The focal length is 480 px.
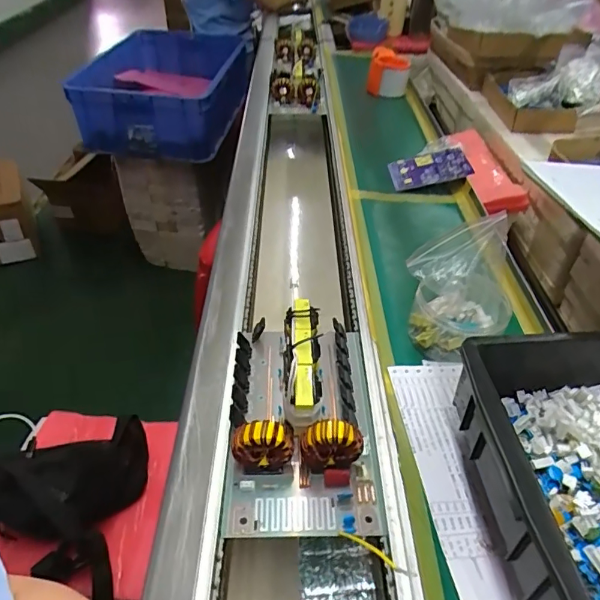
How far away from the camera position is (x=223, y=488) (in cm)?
40.5

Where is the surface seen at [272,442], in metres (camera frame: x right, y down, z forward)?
(-0.023, 0.118, 0.396)

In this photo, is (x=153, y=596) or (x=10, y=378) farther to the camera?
(x=10, y=378)

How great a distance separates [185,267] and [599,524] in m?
1.698

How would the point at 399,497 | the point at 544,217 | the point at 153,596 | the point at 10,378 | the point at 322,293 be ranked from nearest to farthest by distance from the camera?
the point at 153,596, the point at 399,497, the point at 544,217, the point at 322,293, the point at 10,378

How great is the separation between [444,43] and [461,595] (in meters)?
1.125

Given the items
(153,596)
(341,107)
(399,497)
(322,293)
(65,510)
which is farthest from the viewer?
(341,107)

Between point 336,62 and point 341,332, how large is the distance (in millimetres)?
1041

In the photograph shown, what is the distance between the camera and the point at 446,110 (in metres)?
1.194

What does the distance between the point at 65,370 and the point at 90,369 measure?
4.16 inches

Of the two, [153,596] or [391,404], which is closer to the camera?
[153,596]

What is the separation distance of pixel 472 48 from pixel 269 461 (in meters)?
0.940

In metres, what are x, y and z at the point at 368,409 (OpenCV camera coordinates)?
(0.068, 0.108, 0.473)

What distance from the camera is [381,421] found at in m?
0.451

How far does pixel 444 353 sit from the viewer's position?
0.511m

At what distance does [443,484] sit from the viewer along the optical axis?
40.0cm

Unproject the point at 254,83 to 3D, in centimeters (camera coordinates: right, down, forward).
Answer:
(-11.3, -53.4, 117.7)

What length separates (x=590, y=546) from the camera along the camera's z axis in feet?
1.095

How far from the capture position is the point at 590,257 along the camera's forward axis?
63.5 centimetres

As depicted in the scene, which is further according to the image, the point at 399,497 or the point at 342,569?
the point at 342,569

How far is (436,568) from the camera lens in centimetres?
35.2

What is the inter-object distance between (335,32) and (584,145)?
106.0 centimetres

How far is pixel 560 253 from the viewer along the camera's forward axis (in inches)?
27.12
